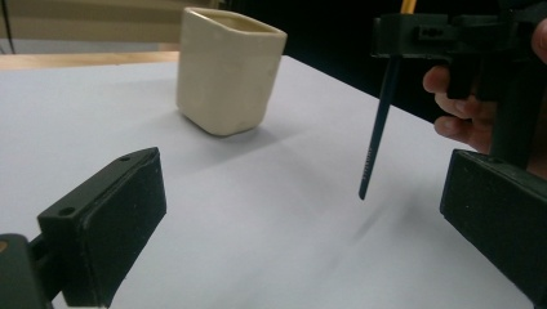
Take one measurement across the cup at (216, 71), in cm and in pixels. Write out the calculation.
Real span ~ 9.6 cm
Edge pixels: (179, 61), (272, 86)
Span in pixels = sqrt((272 - 179)**2 + (86 - 61)**2) = 96 px
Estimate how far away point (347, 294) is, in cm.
18.4
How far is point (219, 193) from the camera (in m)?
0.229
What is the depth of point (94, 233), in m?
0.059
